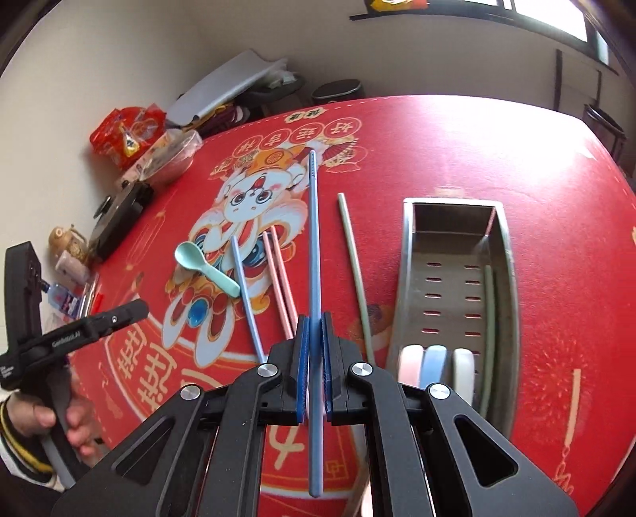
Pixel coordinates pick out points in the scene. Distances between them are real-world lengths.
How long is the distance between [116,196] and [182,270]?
0.469 m

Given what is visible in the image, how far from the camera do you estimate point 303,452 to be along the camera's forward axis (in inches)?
6.22

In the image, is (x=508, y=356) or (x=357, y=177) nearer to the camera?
(x=508, y=356)

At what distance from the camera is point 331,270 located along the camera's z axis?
24.4 cm

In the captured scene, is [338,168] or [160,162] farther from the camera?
[160,162]

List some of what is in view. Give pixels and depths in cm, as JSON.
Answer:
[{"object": "long slim blue plastic chopstick", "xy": [313, 254], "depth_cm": 15.4}, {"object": "red printed tablecloth", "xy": [457, 139], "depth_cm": 28.9}]

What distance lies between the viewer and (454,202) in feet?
0.622

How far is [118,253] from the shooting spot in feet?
1.547

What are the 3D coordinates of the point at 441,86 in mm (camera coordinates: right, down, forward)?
(606, -844, 820)

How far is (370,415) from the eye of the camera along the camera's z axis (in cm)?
6.2

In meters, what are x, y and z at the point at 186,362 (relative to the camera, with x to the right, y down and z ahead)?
(-0.148, 0.114, 0.242)

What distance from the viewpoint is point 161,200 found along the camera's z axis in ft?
1.678

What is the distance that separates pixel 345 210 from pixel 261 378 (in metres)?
0.228

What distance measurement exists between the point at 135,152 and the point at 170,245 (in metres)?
0.498

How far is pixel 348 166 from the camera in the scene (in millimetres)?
325

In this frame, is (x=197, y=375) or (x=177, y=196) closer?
(x=197, y=375)

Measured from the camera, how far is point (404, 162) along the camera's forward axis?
11.58 inches

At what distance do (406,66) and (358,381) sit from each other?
49.52 inches
